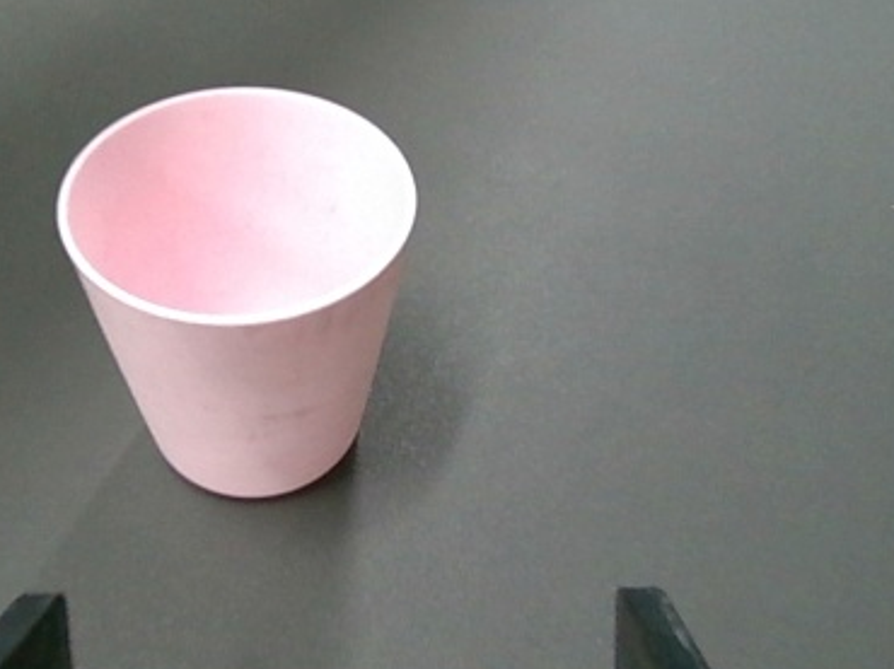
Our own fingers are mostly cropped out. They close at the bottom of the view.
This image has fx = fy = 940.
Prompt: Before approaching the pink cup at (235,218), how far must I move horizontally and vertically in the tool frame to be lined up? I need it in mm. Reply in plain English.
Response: To center the pink cup at (235,218) on the tool axis, the gripper moves 34 mm to the left and 76 mm up.

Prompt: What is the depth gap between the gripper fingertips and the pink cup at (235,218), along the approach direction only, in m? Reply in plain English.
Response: The pink cup at (235,218) lies ahead of the gripper tips, along the gripper axis, by 0.084 m.

